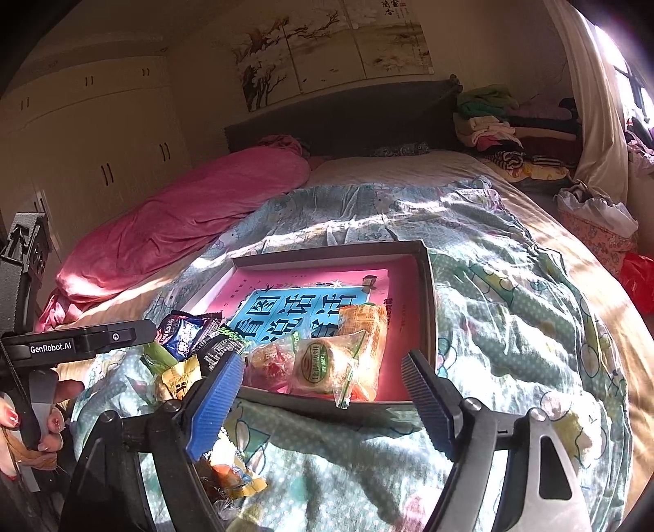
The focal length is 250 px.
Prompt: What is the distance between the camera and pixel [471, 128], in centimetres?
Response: ~112 cm

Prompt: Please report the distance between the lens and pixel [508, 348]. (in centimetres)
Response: ~17 cm

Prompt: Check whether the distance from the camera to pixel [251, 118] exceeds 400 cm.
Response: No

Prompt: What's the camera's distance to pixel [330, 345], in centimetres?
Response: ~15 cm

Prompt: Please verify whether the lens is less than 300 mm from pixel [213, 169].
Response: No

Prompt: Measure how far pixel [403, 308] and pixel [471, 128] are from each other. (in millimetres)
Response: ~1569 mm

